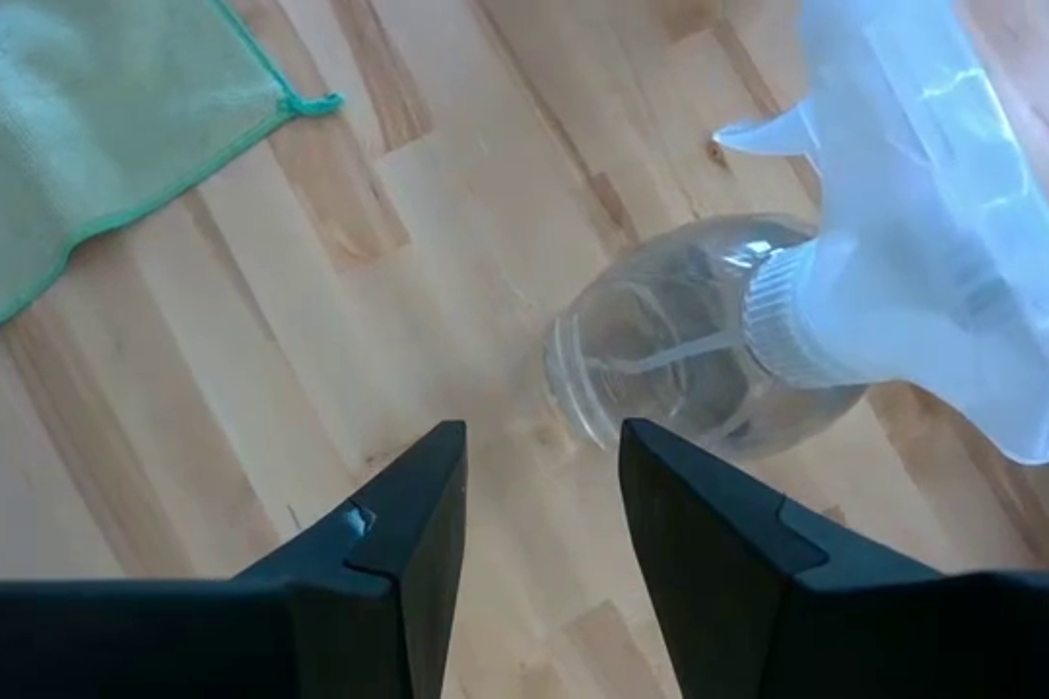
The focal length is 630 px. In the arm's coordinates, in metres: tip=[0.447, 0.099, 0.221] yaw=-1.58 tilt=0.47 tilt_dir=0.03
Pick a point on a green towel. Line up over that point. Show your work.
Green towel: at (72, 105)
Going straight down, the gripper lands at: (532, 426)
Gap right in the image ≈ -0.240 m
Gap up in the image ≈ 0.166 m
Image right, in the arm's axes = (cos(yaw), sin(yaw)) = (cos(-1.58), sin(-1.58)) = (-0.009, -1.000)
Image up, in the arm's axes = (-sin(yaw), cos(yaw)) = (1.000, -0.009)
Move = gap right × image right + gap up × image up = -0.240 × (-0.009, -1.000) + 0.166 × (1.000, -0.009) = (0.168, 0.239) m
Goal = tip + move = (0.447, 0.099) + (0.168, 0.239) = (0.615, 0.338) m
Distance to move = √(0.168² + 0.239²) = 0.292 m
Already lined up (within 0.02 m)? 0.292 ≥ 0.02, so no
